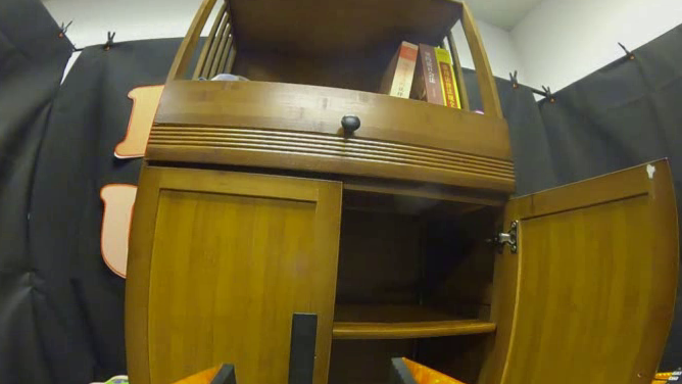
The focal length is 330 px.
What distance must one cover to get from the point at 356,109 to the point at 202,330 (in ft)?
1.348

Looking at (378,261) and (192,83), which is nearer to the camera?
(192,83)

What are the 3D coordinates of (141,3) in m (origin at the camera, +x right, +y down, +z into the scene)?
(-0.983, -1.151, 1.189)

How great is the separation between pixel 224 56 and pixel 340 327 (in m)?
0.788

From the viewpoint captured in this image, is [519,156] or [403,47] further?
[519,156]

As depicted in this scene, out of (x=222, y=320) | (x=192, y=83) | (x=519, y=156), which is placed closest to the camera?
(x=222, y=320)

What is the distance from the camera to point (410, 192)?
1.526 ft

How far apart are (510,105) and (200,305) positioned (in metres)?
1.384

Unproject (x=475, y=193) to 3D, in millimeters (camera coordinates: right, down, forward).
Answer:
(208, 0, 475)

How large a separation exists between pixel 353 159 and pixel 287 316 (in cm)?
25.2

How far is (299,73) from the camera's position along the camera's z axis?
0.921m

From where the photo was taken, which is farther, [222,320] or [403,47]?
[403,47]

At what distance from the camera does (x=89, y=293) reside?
2.478ft

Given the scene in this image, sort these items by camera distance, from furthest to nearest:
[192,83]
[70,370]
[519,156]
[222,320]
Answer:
1. [519,156]
2. [70,370]
3. [192,83]
4. [222,320]

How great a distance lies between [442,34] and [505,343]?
0.832m

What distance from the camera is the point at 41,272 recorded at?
2.138 feet

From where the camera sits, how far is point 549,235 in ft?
1.200

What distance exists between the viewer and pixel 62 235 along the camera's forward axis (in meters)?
0.744

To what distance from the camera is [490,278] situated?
1.608ft

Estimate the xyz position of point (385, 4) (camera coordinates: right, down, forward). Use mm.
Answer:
(124, -542, 701)

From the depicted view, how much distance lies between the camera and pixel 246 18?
0.768 metres

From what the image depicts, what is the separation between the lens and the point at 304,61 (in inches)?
36.58

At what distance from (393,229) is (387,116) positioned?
1.319 feet
